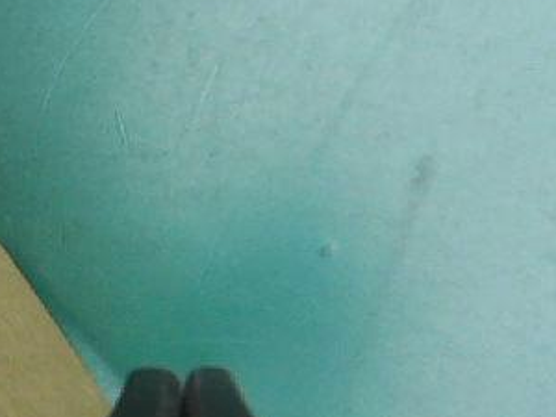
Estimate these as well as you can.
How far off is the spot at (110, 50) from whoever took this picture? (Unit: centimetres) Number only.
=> 29.1
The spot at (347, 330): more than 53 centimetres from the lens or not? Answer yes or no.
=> No
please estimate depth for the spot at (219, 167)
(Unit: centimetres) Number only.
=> 29.0
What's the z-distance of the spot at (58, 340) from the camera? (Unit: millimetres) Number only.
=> 276
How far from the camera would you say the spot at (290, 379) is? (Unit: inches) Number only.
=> 11.4
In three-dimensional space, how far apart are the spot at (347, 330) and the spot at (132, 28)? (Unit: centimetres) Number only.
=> 11.8
